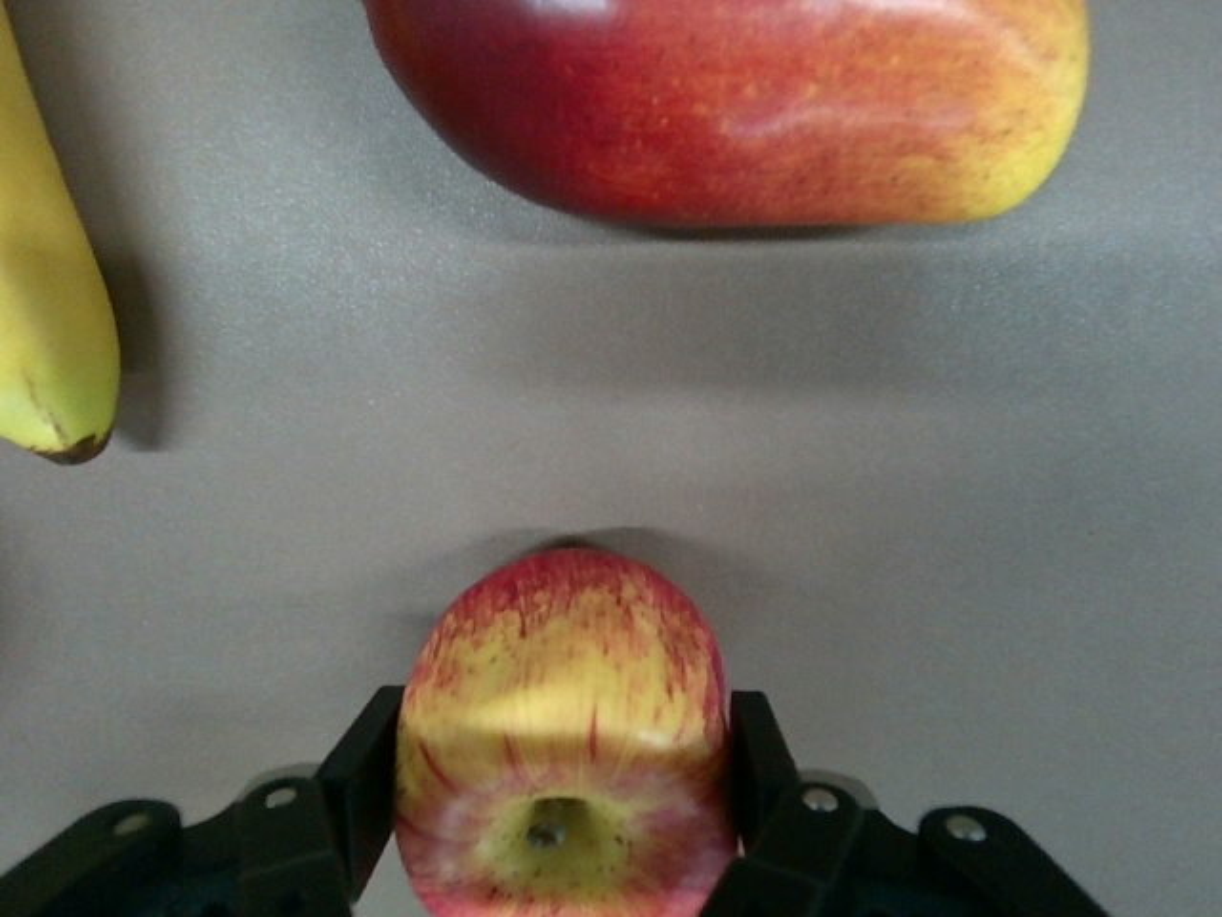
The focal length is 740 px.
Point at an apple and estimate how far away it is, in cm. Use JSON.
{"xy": [562, 765], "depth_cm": 12.2}
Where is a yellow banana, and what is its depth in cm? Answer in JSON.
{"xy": [58, 316], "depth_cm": 14.1}
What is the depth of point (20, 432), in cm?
14.4
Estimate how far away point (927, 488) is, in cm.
17.3
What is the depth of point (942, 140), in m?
0.116
